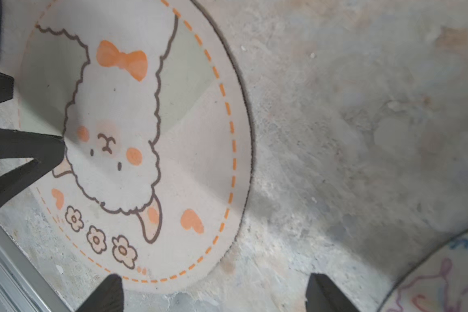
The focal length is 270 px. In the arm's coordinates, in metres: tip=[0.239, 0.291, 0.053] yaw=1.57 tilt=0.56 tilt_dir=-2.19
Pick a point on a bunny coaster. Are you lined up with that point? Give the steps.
Bunny coaster: at (127, 80)
Where the gripper would land: (256, 227)
Error right in the image ≈ -0.078 m
Error up in the image ≈ 0.066 m
Image right, in the arm's axes = (cos(yaw), sin(yaw)) = (cos(1.57), sin(1.57)) = (0.001, 1.000)
Image up, in the arm's axes = (-sin(yaw), cos(yaw)) = (-1.000, 0.001)
Move = error right * image right + error up * image up = -0.078 * (0.001, 1.000) + 0.066 * (-1.000, 0.001) = (-0.066, -0.078) m
Goal = tip + move = (0.239, 0.291) + (-0.066, -0.078) = (0.173, 0.213) m
Length of the move = sqrt((-0.066)^2 + (-0.078)^2) = 0.102 m
Lined up (within 0.02 m)? 0.102 >= 0.02, so no
